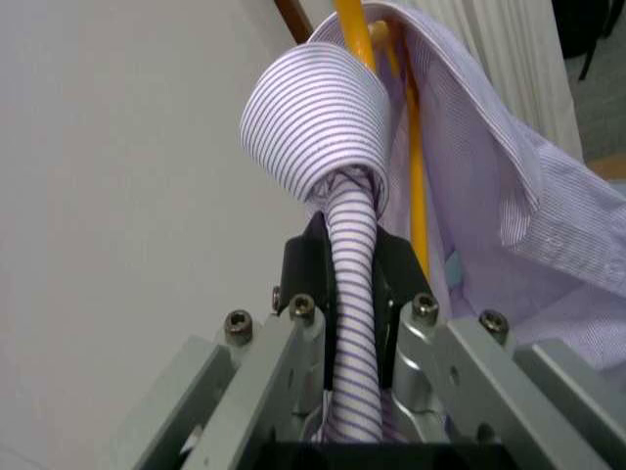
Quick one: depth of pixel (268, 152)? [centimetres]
13
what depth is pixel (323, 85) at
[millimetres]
124
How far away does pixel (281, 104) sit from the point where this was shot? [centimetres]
12
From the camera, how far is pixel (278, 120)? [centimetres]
12
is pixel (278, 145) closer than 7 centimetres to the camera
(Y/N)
N
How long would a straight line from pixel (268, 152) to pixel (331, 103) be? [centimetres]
3
